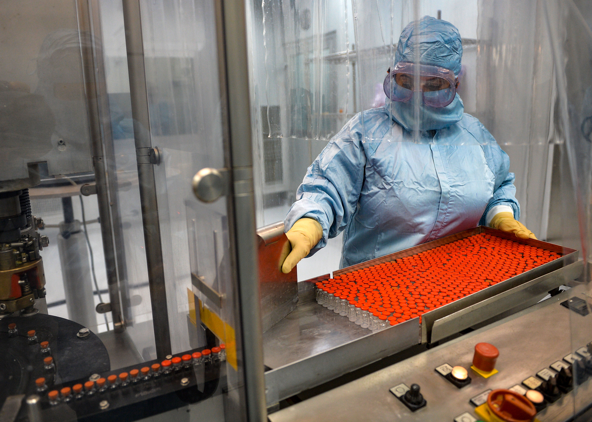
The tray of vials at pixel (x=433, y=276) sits 42.7 inches from the camera.
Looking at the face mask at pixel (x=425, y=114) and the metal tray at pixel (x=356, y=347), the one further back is the face mask.
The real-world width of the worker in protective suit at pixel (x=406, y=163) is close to 22.1 inches.
